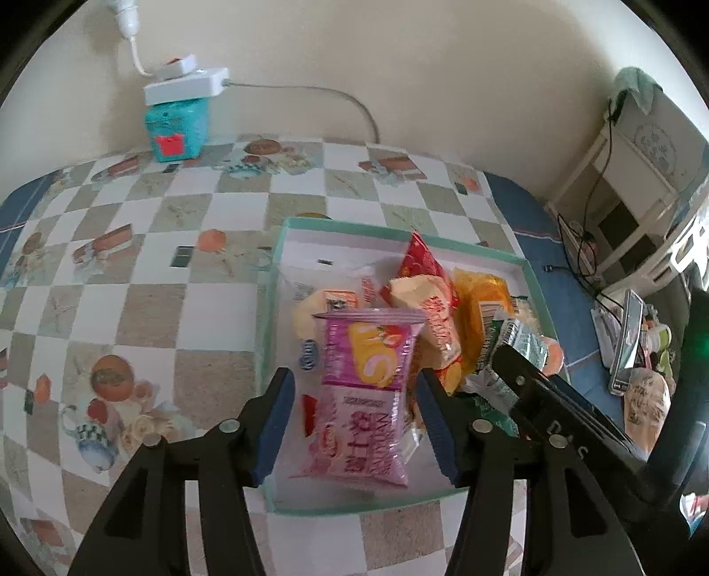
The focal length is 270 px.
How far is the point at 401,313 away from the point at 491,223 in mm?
299

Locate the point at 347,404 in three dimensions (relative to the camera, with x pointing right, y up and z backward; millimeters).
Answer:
(-3, -48, -125)

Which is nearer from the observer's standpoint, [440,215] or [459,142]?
[440,215]

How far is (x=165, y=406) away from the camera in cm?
15.8

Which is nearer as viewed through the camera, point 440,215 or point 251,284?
point 251,284

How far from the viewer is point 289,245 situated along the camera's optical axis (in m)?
0.245

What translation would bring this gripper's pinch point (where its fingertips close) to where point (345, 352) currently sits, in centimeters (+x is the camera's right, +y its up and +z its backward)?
(-0.4, 1.1, -0.4)

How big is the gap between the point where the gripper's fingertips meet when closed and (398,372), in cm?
2.4

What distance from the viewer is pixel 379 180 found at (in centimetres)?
33.9

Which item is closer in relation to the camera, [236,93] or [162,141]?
[162,141]

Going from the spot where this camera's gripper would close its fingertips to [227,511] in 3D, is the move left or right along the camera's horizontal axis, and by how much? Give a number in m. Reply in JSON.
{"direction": "left", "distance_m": 0.028}

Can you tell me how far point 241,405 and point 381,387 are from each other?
11.0 cm

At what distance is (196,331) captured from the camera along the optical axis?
0.630 ft

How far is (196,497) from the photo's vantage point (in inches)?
5.19

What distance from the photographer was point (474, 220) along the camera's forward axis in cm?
34.9

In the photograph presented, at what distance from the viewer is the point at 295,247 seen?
9.71 inches

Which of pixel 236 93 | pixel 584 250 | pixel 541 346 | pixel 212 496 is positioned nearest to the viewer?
pixel 212 496

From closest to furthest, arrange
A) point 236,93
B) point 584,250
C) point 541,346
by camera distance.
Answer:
point 541,346 < point 236,93 < point 584,250

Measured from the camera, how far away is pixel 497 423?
0.182m

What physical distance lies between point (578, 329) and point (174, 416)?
0.500 metres

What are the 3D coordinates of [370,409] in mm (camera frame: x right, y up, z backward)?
(8, -50, -124)

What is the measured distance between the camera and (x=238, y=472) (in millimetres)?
59

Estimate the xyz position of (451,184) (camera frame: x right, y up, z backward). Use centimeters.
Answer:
(15.5, 18.9, -38.0)

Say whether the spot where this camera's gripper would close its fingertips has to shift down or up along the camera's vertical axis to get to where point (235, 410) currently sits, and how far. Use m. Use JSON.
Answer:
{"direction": "down", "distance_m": 0.042}

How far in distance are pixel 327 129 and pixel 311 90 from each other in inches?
2.91

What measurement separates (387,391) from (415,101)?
419mm

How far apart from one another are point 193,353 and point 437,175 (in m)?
0.403
